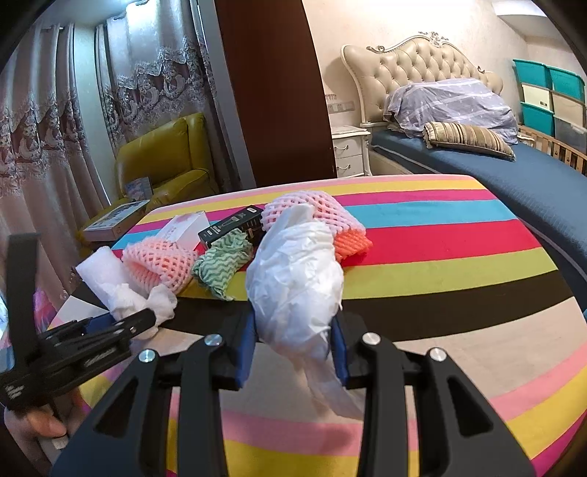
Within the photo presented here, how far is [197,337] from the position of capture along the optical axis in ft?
0.601

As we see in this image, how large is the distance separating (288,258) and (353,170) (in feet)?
5.397

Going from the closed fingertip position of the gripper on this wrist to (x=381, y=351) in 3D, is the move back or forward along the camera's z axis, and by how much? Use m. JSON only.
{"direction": "back", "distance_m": 0.062}

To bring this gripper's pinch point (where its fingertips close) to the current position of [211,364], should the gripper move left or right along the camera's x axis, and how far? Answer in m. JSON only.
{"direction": "left", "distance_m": 0.029}

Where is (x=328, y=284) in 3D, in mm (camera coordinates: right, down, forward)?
(16, 19, 102)

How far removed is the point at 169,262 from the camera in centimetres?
21.4

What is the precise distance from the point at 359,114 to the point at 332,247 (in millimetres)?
1923

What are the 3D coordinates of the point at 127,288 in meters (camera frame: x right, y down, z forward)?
(-0.178, 0.050, 0.193)

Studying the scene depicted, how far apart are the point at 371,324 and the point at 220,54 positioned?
5.427 ft

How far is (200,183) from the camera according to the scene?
121.9cm

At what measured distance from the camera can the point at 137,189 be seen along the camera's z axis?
1.189 metres

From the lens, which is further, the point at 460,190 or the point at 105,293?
the point at 460,190

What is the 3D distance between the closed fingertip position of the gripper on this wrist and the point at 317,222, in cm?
4.9

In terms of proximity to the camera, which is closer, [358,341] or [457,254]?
[358,341]

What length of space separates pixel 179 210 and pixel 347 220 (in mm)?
418

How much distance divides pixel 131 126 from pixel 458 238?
2249mm

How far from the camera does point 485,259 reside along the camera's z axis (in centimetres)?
18.0

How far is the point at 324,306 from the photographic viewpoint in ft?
0.313

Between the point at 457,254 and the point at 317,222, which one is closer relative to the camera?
the point at 317,222

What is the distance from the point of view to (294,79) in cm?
55.5

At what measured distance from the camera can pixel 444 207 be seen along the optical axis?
0.276 meters

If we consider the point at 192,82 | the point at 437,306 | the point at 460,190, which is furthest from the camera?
the point at 192,82

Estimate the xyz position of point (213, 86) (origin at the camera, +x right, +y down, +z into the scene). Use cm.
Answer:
(-57.3, -112.9, 128.5)

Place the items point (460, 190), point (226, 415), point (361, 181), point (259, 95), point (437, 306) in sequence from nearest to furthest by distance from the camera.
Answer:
1. point (226, 415)
2. point (437, 306)
3. point (460, 190)
4. point (361, 181)
5. point (259, 95)

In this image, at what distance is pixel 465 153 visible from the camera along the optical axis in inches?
34.25

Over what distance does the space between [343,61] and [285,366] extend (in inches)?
78.13

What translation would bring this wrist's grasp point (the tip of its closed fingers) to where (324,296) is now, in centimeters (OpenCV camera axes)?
(1.3, -1.3, -3.2)
